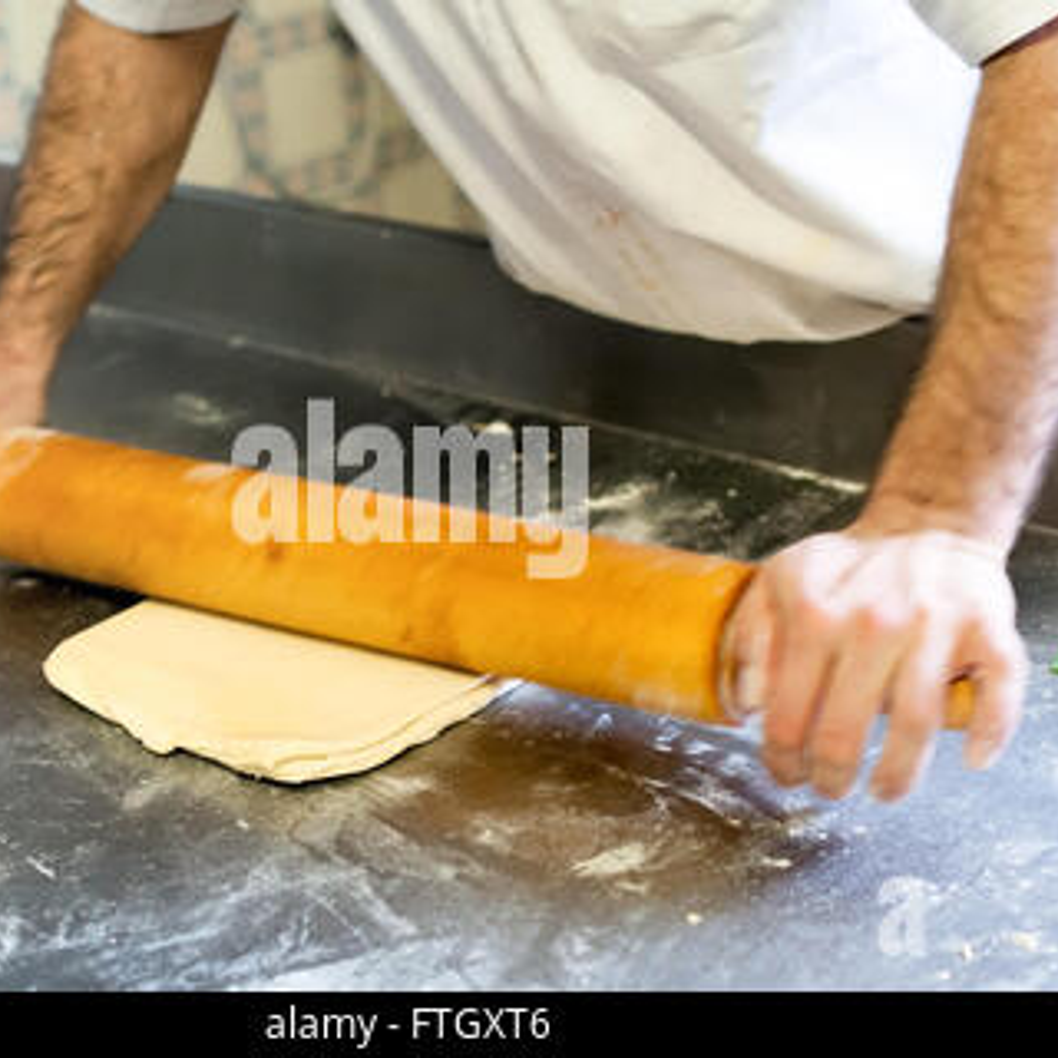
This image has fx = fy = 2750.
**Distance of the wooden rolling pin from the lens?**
Approx. 118.6 cm.

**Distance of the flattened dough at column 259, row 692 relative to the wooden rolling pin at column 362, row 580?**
Approx. 6.5 cm.

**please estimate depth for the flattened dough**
Approx. 118.3 cm.

